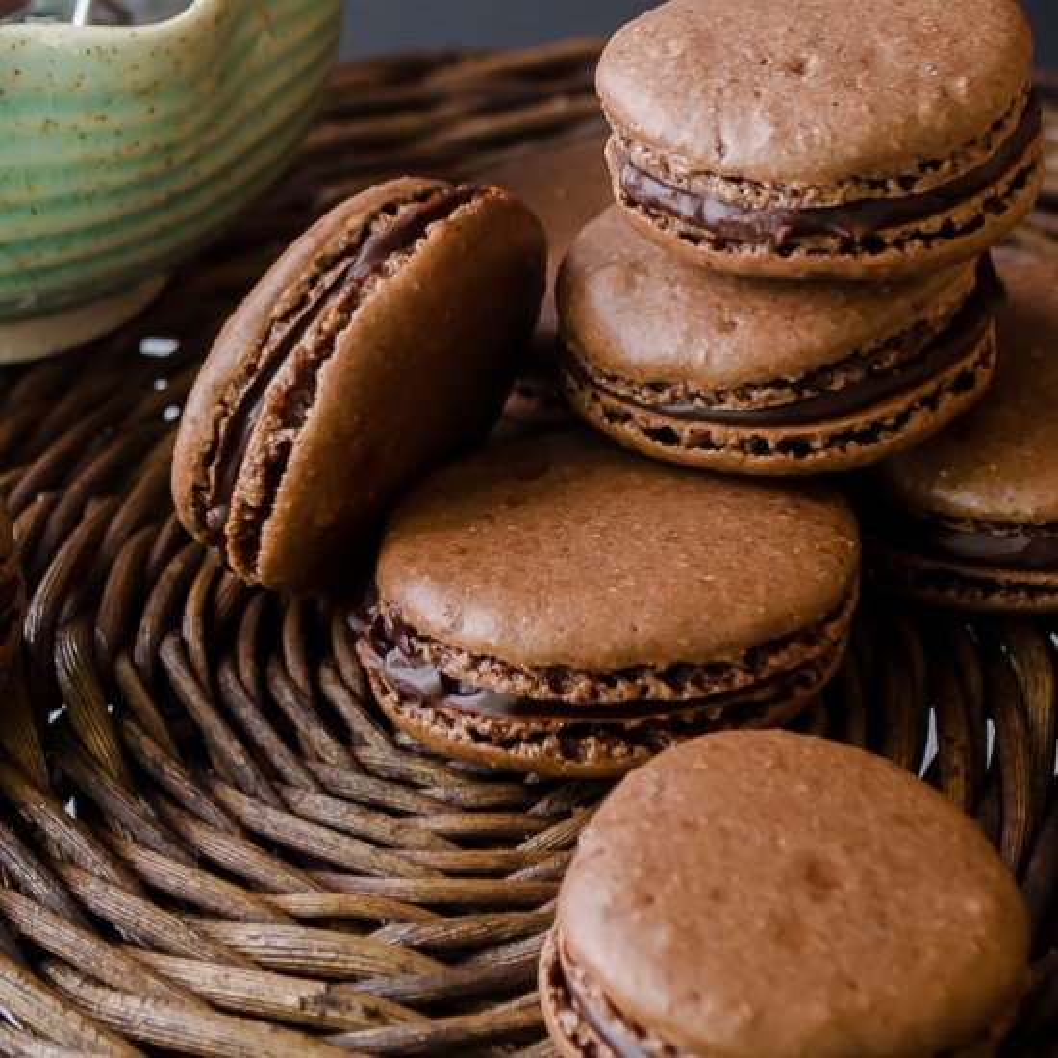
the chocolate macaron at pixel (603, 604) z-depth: 25.0 centimeters
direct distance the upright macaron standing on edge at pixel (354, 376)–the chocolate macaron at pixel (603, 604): 3.2 centimeters
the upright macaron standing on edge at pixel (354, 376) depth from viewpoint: 25.4 centimeters
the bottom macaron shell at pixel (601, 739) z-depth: 25.1 centimeters
